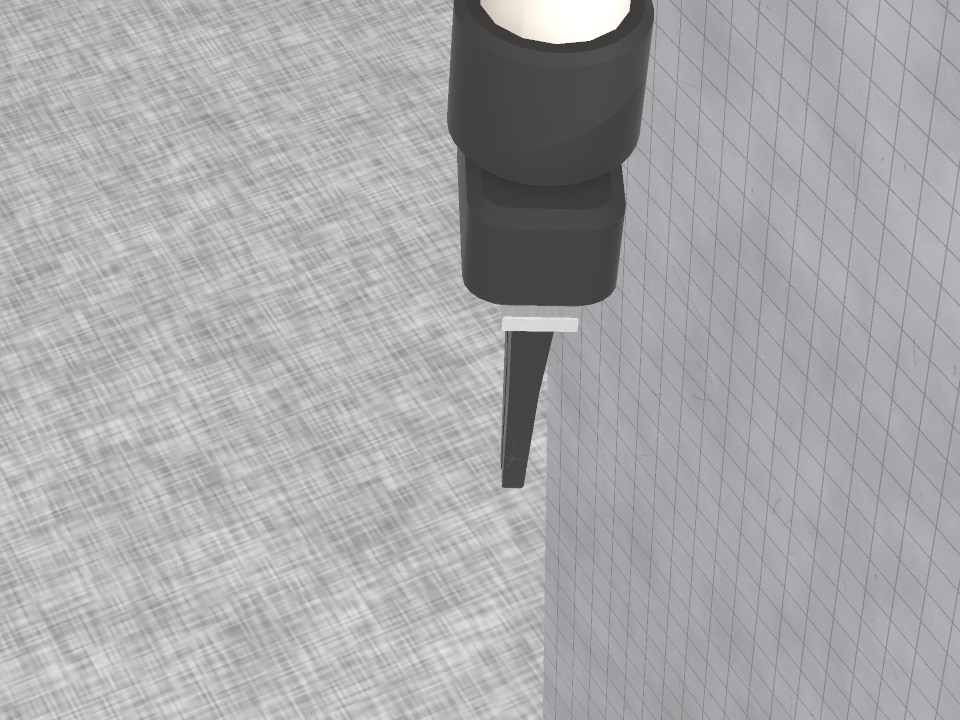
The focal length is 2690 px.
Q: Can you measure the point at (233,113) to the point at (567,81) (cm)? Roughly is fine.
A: 202 cm
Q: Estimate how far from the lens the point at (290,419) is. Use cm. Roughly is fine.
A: 245 cm
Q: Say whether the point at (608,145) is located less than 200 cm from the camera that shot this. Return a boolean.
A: true
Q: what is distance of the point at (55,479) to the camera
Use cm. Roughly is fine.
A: 240 cm
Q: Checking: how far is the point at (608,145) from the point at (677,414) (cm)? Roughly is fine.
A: 49 cm
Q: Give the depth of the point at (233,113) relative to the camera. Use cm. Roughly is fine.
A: 277 cm
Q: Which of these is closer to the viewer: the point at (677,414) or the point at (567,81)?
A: the point at (567,81)
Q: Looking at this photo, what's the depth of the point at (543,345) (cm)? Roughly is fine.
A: 86 cm
